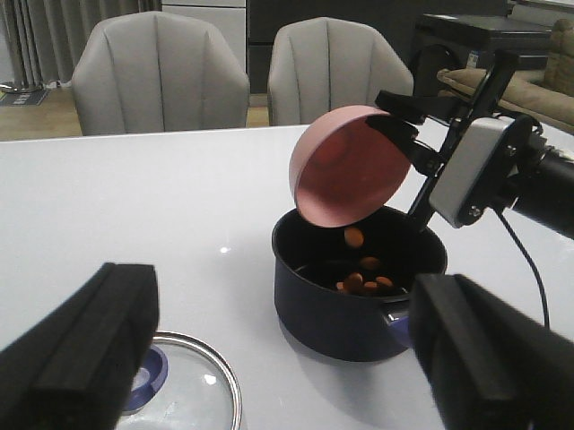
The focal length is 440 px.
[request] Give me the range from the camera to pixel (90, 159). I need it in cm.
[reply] 77.8 cm
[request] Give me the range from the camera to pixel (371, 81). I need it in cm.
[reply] 130.6 cm
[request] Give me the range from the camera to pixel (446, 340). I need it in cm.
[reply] 8.9 cm
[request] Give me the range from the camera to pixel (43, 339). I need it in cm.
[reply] 7.9 cm
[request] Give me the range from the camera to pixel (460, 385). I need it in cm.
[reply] 8.3 cm
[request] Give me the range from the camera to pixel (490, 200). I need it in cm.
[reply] 28.4 cm
